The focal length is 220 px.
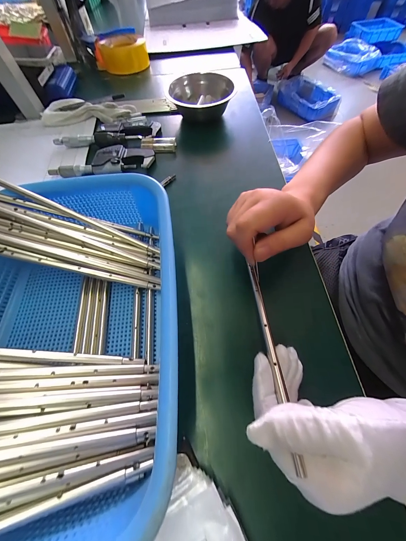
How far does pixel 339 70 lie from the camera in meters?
1.63

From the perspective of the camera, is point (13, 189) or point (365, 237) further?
point (365, 237)

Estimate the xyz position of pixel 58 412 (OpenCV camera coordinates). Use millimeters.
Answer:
(-106, 101, 176)

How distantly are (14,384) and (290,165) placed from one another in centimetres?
110.6

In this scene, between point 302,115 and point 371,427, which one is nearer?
point 371,427

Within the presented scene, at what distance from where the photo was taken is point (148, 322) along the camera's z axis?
0.792ft

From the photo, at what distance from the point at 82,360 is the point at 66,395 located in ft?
0.09

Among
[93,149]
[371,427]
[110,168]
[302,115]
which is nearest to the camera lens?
[371,427]

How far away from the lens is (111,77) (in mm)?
473

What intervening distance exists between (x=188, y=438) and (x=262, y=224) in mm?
191

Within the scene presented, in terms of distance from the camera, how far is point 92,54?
1.507 feet

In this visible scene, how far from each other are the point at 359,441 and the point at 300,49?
194.1cm

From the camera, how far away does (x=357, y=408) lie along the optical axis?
145 millimetres

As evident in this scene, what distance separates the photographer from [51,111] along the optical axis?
0.39m

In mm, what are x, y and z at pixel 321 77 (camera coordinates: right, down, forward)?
(974, -1605, 1597)

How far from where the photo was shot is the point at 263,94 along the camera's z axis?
4.774ft

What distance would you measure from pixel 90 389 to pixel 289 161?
3.593 feet

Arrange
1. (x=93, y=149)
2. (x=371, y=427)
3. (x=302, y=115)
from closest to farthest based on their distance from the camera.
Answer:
(x=371, y=427), (x=93, y=149), (x=302, y=115)

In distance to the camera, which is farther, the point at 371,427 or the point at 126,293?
the point at 126,293

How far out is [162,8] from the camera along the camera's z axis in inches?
22.61

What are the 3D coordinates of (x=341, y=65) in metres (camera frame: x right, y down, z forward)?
(1.157, -1.733, 1.611)

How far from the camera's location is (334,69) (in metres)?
1.61

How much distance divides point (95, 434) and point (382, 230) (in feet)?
1.35
